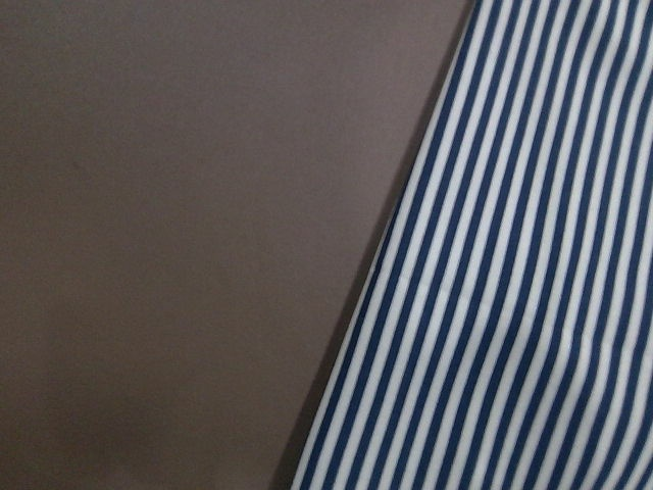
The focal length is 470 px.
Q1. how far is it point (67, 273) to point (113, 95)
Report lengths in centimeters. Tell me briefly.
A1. Estimated: 6.2 cm.

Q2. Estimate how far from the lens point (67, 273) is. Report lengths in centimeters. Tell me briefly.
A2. 15.7 cm or so.

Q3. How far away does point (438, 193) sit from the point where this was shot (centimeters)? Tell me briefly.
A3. Somewhere near 15.3 cm.

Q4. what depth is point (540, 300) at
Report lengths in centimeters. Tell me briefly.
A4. About 14.9 cm from the camera.

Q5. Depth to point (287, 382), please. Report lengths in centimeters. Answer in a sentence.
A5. It's roughly 15.2 cm from the lens.

